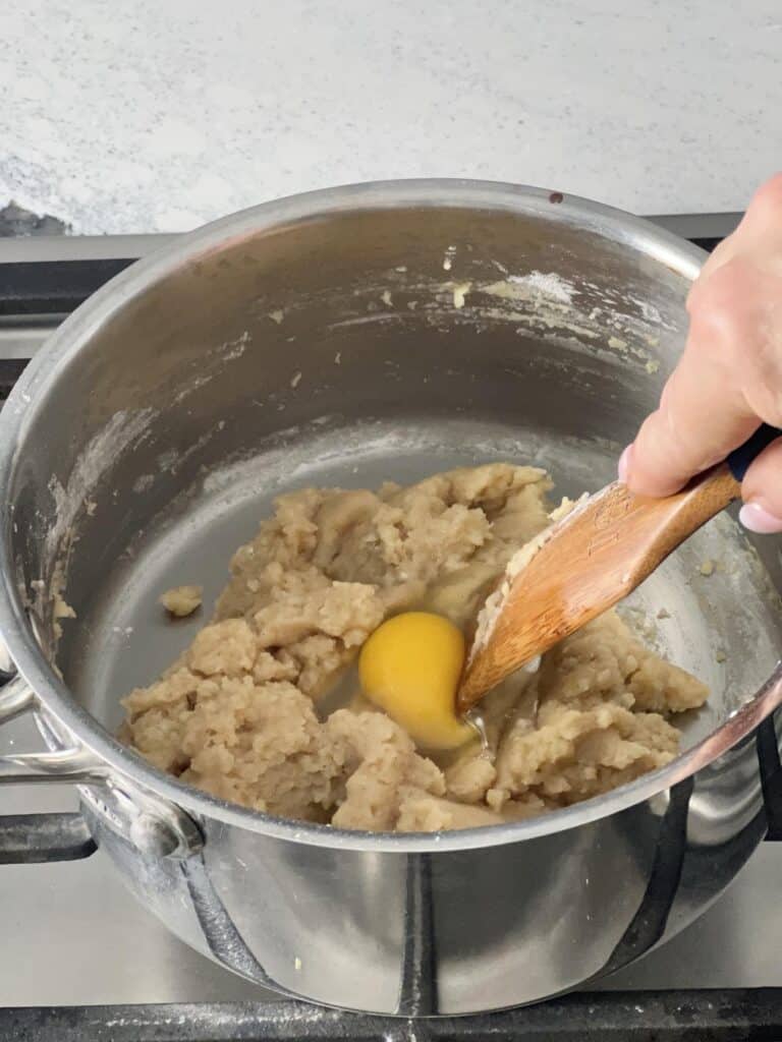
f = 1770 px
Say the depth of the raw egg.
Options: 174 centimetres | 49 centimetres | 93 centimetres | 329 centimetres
49 centimetres
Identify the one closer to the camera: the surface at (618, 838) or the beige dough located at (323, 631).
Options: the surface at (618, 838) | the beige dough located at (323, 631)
the surface at (618, 838)
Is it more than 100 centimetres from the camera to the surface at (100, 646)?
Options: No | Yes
No
